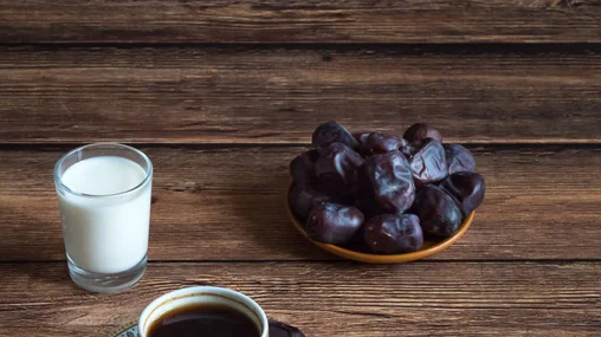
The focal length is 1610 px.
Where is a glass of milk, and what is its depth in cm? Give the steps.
Location: (105, 214)
Opposite edges: (102, 143), (108, 291)
Size in pixels = √((108 - 102)² + (291 - 143)²) = 148 px
Actual size ≈ 8.2 cm
Distance = focal length × actual size / size in pixels = 1610 × 8.2 / 148 = 89.2 cm
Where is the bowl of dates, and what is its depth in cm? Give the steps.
Location: (383, 193)
Opposite edges: (289, 190), (483, 195)
Size in pixels = √((483 - 289)² + (195 - 190)²) = 194 px
Actual size ≈ 11.1 cm
Distance = focal length × actual size / size in pixels = 1610 × 11.1 / 194 = 92.1 cm
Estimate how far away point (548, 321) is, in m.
0.88
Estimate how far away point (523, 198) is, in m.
0.98
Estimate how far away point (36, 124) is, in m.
1.05
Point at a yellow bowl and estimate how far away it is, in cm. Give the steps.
Location: (382, 258)
Opposite edges: (299, 232), (451, 244)
Size in pixels = √((451 - 299)² + (244 - 232)²) = 152 px
Actual size ≈ 8.6 cm
Distance = focal length × actual size / size in pixels = 1610 × 8.6 / 152 = 91.1 cm
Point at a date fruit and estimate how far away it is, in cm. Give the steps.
Location: (391, 181)
Opposite edges: (380, 154), (402, 212)
Size in pixels = √((402 - 380)² + (212 - 154)²) = 62 px
Actual size ≈ 3.5 cm
Distance = focal length × actual size / size in pixels = 1610 × 3.5 / 62 = 90.9 cm
